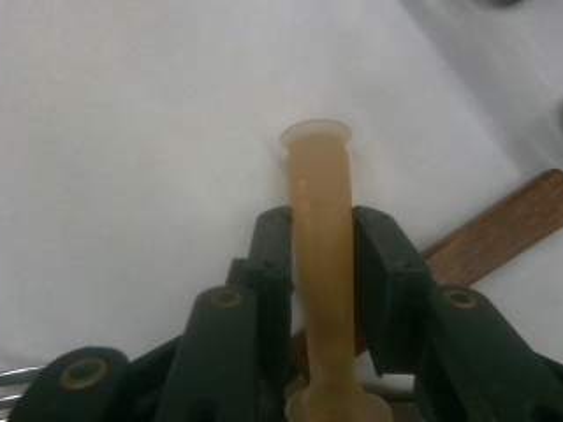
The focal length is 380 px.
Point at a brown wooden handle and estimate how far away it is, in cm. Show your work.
Pixel: (512, 218)
Endpoints: (489, 208), (519, 253)
Apparent size = sqrt((519 - 489)^2 + (253 - 208)^2) = 54 px
Physical size ≈ 1.5 cm
Depth = focal length * physical size / apparent size = 380 * 1.5 / 54 = 10.6 cm
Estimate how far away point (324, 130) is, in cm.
9.2
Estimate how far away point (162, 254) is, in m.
0.118
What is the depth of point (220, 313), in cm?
6.3
